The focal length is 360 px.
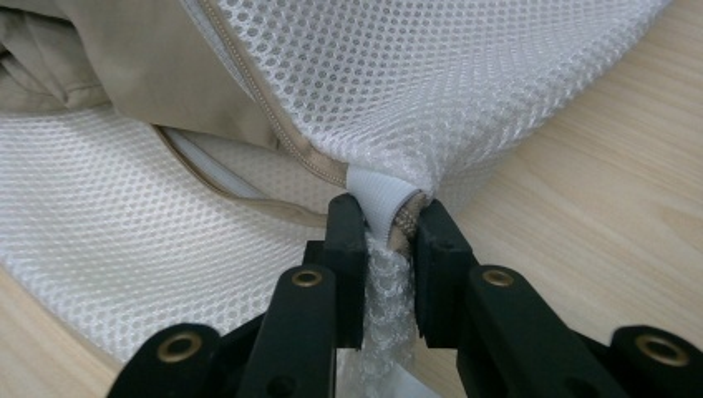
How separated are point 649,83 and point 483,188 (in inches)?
4.06

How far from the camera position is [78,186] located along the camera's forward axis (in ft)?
0.51

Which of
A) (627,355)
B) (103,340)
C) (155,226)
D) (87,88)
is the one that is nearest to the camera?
(627,355)

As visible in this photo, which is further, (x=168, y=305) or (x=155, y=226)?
(x=155, y=226)

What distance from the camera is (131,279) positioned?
0.12 meters

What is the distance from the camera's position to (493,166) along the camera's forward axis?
0.15 m

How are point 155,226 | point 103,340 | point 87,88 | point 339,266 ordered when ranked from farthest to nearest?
point 87,88, point 155,226, point 103,340, point 339,266

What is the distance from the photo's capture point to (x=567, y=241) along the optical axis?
149 millimetres

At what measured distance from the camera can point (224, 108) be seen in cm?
11.5

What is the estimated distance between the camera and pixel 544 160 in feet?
0.53

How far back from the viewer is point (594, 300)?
0.14 meters

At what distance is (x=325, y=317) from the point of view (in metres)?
0.06

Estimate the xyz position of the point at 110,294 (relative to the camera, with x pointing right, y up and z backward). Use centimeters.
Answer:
(-7.8, -3.1, -11.5)

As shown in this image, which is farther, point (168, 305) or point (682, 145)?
point (682, 145)

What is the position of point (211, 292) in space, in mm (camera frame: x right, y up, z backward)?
(-45, -31, -117)

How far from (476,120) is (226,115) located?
7.9 cm

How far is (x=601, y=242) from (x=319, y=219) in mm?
117

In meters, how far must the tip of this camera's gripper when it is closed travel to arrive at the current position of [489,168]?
0.06

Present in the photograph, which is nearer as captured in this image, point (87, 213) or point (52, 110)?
point (87, 213)

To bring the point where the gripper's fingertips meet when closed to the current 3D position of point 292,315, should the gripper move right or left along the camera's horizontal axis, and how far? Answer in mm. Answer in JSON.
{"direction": "left", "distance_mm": 19}

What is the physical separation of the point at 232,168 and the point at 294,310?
11.3 cm

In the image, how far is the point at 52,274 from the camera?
0.12 metres

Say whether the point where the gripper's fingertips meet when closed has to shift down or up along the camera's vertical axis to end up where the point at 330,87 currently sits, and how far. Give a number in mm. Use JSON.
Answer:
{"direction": "up", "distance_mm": 42}

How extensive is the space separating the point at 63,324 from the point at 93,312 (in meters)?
0.05

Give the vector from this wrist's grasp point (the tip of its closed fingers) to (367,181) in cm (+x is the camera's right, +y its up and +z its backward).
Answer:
(-0.5, 1.1, 1.8)

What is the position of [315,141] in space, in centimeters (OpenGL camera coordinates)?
(-1.0, 1.7, -10.5)

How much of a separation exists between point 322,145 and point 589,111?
0.14 metres
